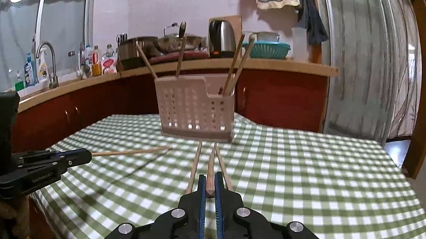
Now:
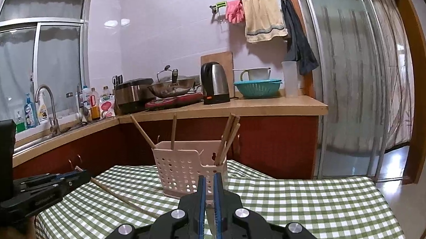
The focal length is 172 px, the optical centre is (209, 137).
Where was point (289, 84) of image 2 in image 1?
[298, 53]
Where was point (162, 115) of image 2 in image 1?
[166, 66]
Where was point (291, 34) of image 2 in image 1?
[303, 5]
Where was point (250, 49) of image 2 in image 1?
[260, 15]
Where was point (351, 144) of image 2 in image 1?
[355, 124]
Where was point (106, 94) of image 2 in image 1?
[109, 52]
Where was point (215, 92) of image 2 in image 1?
[222, 48]
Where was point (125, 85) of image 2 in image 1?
[130, 41]
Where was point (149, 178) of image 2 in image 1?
[147, 122]
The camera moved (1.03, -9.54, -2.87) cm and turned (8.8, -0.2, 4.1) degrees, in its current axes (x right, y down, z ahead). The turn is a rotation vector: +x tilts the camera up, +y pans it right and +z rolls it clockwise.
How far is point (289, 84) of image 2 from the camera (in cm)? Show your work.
In image 1: (298, 53)
Lens distortion: too large to triangulate
Depth ≈ 85.7 cm
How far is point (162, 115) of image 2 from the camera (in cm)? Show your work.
In image 1: (166, 66)
Lens distortion: too large to triangulate
Depth ≈ 82.7 cm
